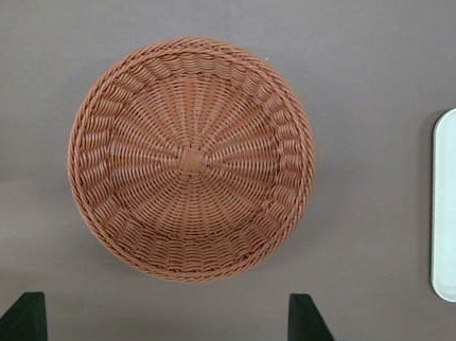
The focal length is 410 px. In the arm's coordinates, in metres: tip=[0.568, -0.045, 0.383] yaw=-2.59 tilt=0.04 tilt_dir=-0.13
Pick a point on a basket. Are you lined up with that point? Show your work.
Basket: at (191, 159)
Where the gripper would land: (198, 167)
Offset right in the picture ≈ -0.010 m
Offset up in the picture ≈ 0.011 m
Picture right, in the arm's axes = (cos(yaw), sin(yaw)) = (cos(-2.59), sin(-2.59)) = (-0.852, -0.524)
Picture up, in the arm's axes = (-sin(yaw), cos(yaw)) = (0.524, -0.852)
Move = offset right × picture right + offset up × picture up = -0.010 × (-0.852, -0.524) + 0.011 × (0.524, -0.852) = (0.014, -0.004) m
Goal = tip + move = (0.568, -0.045) + (0.014, -0.004) = (0.582, -0.049) m
Length of the move = √(0.014² + (-0.004)²) = 0.015 m
Lined up (within 0.02 m)? 0.015 < 0.02, so yes
